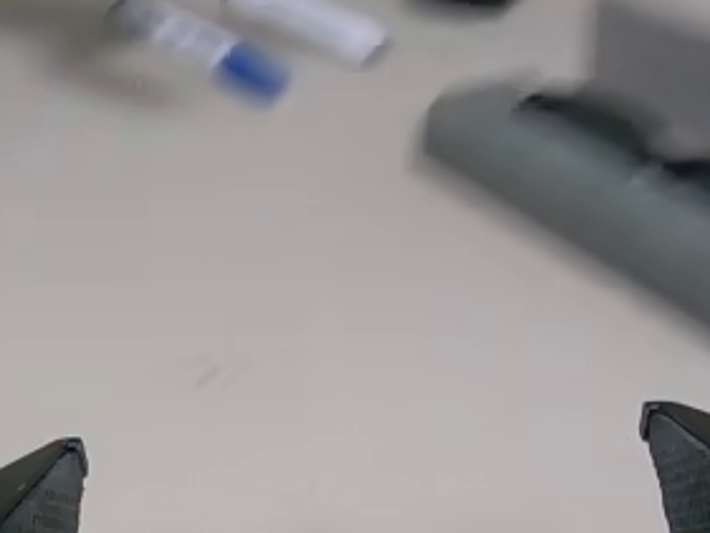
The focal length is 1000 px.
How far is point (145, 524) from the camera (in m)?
0.241
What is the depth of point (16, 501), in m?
0.108
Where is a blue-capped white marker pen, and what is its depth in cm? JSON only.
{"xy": [137, 23], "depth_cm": 43.1}
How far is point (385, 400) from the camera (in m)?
0.280
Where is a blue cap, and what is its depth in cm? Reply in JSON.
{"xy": [248, 69], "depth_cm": 40.2}
